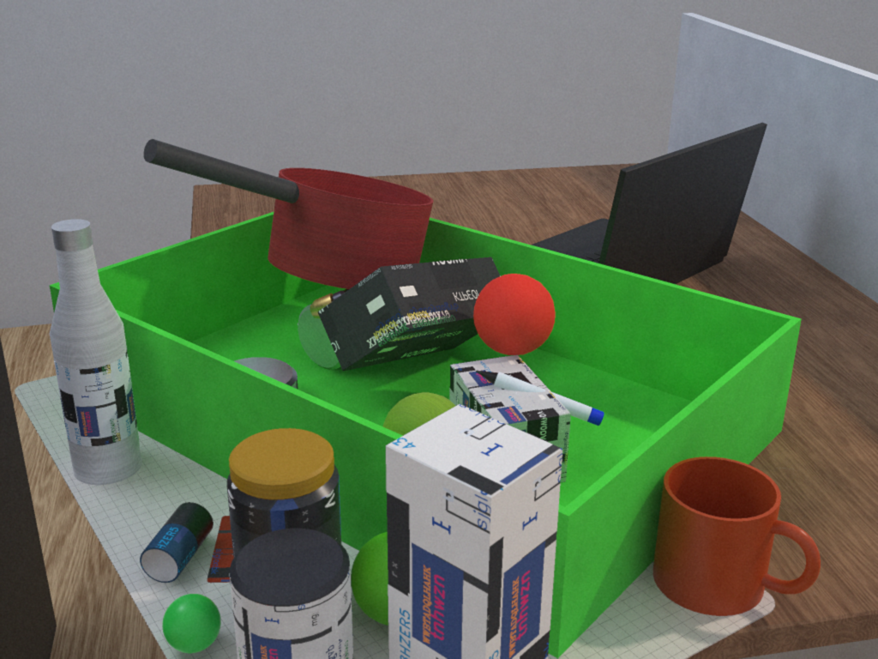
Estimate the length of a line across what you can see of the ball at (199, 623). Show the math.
Physical span ≈ 3.9 cm
Endpoints: (162, 623), (220, 623)
Apparent span = 220 - 162 = 58 px
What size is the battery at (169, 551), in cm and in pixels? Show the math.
Physical span ≈ 6.6 cm
Endpoints: (151, 576), (203, 507)
Apparent span = √((203 - 151)² + (576 - 507)²) = 86 px
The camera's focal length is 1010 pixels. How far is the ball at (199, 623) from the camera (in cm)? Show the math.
Depth = focal length × physical span / apparent span = 1010 × 3.9 / 58 = 67.9 cm
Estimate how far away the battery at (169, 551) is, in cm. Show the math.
Depth = focal length × physical span / apparent span = 1010 × 6.6 / 86 = 77.5 cm
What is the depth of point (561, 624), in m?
0.693
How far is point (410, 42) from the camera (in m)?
3.270
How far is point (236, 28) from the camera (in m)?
3.107
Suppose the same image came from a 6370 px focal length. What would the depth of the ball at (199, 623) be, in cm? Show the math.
Depth = focal length × physical span / apparent span = 6370 × 3.9 / 58 = 428.3 cm
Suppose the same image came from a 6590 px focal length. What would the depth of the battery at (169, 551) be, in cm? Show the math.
Depth = focal length × physical span / apparent span = 6590 × 6.6 / 86 = 505.7 cm
